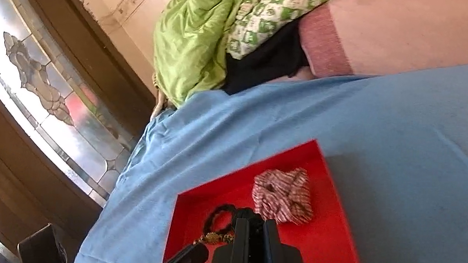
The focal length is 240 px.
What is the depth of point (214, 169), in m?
0.437
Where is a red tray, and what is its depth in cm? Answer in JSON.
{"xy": [325, 242], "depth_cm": 24.1}
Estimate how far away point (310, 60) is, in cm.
53.2
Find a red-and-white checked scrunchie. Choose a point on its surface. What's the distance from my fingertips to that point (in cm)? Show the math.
Where the fingertips would meet: pixel (253, 229), depth: about 12.9 cm
Red-and-white checked scrunchie: pixel (281, 196), depth: about 27.6 cm
Forward = object depth - fingertip depth = 27.6 - 12.9 = 14.7 cm
Right of the fingertips: about 3.3 cm
Down from the fingertips: about 0.1 cm
Total distance = sqrt(forward^2 + right^2 + down^2) = sqrt(14.7^2 + 3.3^2 + 0.1^2) = 15.1 cm
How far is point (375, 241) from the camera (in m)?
0.212
